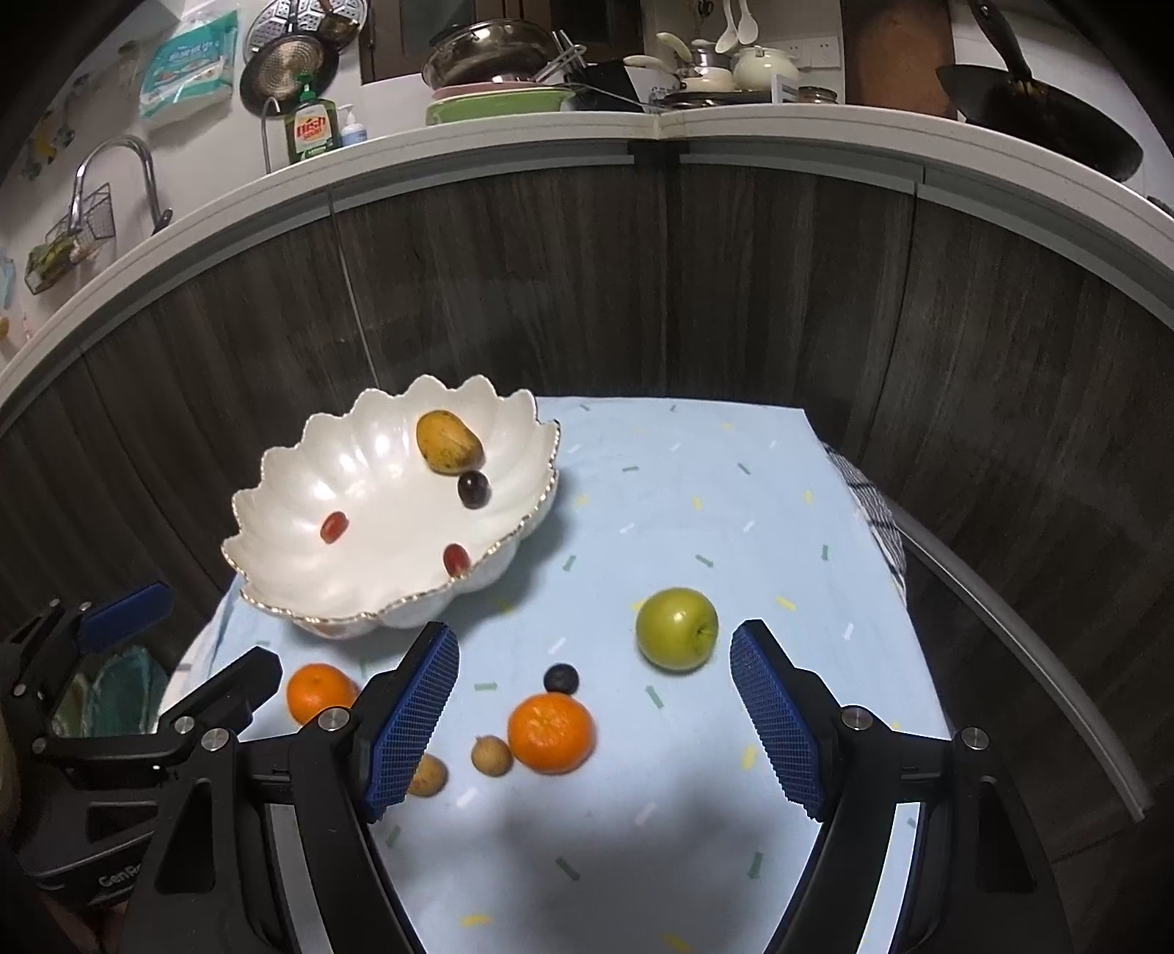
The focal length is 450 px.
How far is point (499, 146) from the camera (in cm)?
39.8
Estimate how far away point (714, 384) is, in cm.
62.6
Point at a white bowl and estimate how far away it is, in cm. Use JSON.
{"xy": [360, 465], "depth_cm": 40.3}
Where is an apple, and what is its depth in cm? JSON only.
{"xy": [674, 621], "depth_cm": 23.7}
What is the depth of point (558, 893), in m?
0.161
